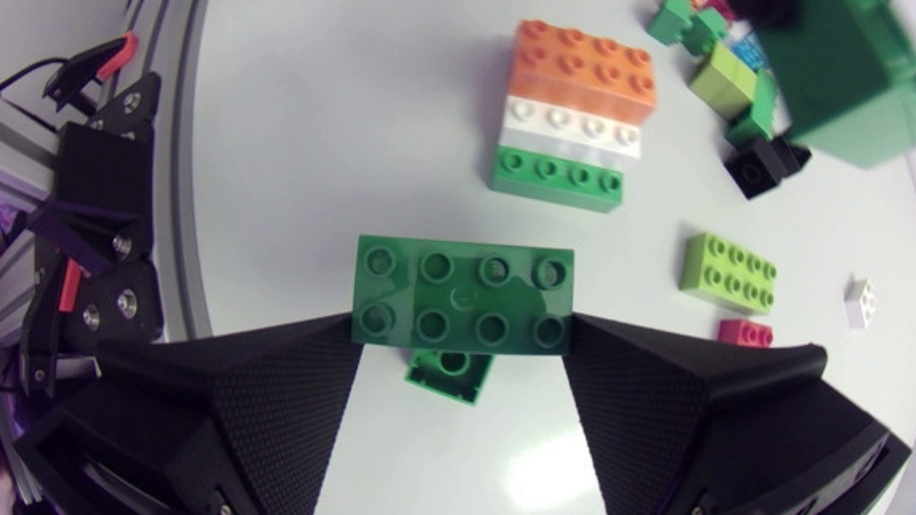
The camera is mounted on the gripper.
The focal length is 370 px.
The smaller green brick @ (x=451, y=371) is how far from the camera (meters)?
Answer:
0.141 meters.
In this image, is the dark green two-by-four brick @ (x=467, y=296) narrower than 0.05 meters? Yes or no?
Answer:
Yes.
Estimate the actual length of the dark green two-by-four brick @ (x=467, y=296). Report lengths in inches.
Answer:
2.7 inches.
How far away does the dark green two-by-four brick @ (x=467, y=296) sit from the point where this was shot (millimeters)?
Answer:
110 millimeters.
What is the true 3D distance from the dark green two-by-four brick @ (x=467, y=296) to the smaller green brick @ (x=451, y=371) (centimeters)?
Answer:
5.0 centimeters.
